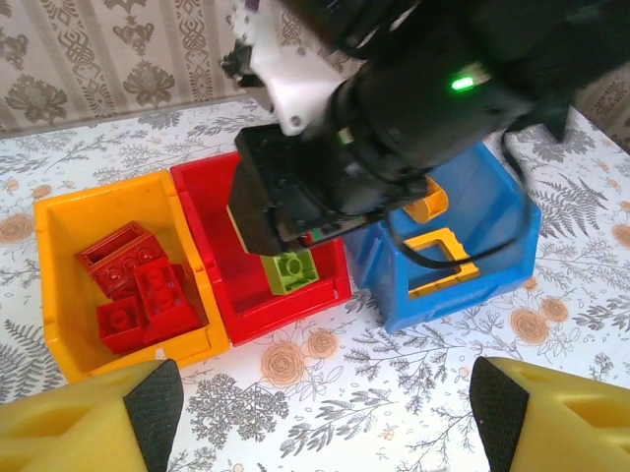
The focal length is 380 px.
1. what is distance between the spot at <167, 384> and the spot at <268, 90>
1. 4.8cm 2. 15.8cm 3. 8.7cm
2
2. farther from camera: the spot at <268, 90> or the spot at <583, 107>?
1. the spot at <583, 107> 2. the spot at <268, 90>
1
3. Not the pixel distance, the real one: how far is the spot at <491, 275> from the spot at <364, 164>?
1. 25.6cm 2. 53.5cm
1
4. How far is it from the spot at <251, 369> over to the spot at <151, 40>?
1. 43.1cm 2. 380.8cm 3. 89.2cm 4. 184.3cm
1
